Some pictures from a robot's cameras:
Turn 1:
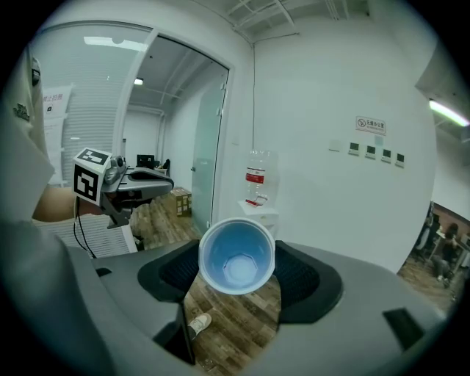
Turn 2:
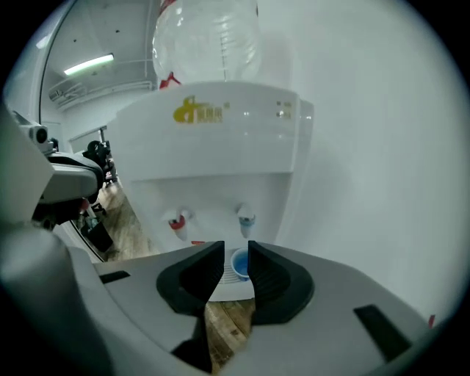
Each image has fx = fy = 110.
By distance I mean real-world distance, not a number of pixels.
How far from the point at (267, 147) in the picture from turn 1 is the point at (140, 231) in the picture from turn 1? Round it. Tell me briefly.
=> Straight line: 7ft.
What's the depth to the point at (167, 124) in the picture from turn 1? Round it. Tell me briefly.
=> Roughly 11ft from the viewpoint.
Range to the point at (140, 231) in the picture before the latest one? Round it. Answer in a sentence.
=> The point at (140, 231) in the picture before the latest one sits about 5ft away.
